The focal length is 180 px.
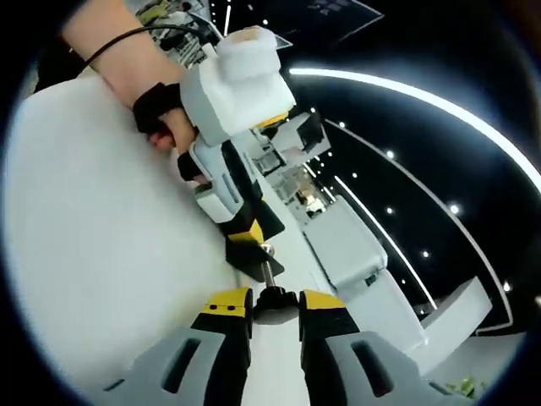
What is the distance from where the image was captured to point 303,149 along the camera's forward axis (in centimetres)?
211.8

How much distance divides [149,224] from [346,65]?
343.7 centimetres

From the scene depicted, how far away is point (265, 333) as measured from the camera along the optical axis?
12.3cm

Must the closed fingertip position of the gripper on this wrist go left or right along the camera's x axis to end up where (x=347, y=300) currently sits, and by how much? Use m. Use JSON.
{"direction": "right", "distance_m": 0.275}

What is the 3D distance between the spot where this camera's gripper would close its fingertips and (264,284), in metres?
0.070

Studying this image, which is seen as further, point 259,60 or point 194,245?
point 194,245

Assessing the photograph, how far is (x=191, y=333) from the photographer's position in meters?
0.049

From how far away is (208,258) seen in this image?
12.5 centimetres

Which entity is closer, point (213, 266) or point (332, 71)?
point (213, 266)

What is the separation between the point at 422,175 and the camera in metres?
2.252

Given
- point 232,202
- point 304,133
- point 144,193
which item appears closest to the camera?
point 144,193

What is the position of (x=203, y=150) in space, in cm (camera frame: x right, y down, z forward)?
(-5.2, -3.7, 11.2)

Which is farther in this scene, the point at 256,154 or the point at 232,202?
the point at 256,154

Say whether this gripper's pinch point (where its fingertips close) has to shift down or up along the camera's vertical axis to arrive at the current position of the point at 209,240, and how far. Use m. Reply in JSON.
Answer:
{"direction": "up", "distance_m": 0.024}

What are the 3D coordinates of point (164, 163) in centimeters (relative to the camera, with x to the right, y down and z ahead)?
(-10.1, -3.5, 13.1)

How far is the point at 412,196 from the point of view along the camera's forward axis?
275.6cm

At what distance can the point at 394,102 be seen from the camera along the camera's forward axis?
6.580ft

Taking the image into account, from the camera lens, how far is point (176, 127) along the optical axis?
108 millimetres

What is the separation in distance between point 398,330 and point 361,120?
369.2 cm

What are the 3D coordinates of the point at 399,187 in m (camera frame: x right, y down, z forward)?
(2.493, -0.338, 3.084)

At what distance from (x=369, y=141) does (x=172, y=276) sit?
13.205ft

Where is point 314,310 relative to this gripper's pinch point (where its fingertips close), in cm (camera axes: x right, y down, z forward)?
(0.6, -0.4, -5.4)

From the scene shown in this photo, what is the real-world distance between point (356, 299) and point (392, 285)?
0.518ft

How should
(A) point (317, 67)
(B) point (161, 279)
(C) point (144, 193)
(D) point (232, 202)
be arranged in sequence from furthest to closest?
1. (A) point (317, 67)
2. (D) point (232, 202)
3. (C) point (144, 193)
4. (B) point (161, 279)

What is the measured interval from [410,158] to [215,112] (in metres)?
3.307

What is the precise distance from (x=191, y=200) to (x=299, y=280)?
263 mm

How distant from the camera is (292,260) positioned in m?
0.374
